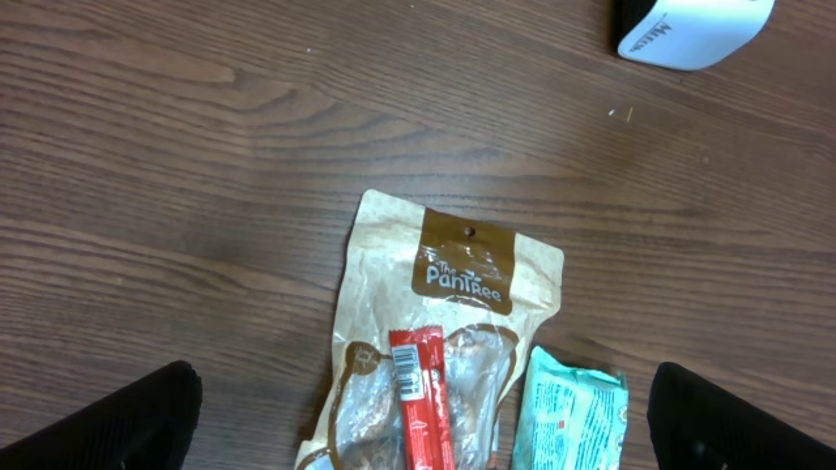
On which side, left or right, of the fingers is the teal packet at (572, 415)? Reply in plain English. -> For alignment with the teal packet at (572, 415), the direction of travel is right.
